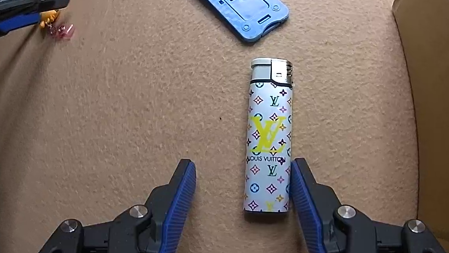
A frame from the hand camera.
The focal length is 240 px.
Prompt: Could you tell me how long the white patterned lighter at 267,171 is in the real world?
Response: 86 millimeters

